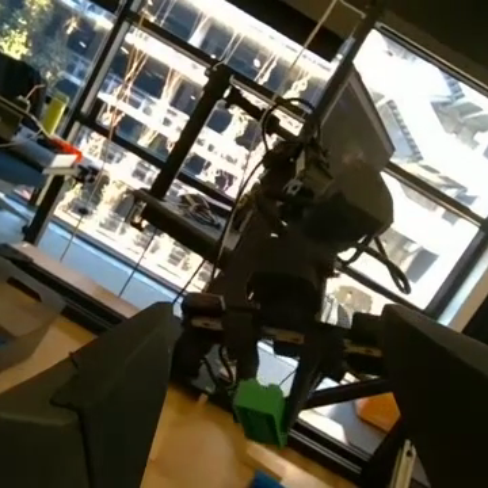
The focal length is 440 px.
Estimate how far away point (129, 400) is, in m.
0.076
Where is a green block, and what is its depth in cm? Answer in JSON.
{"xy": [258, 400], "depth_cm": 37.4}
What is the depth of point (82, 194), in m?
3.464
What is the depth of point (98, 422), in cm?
6.4
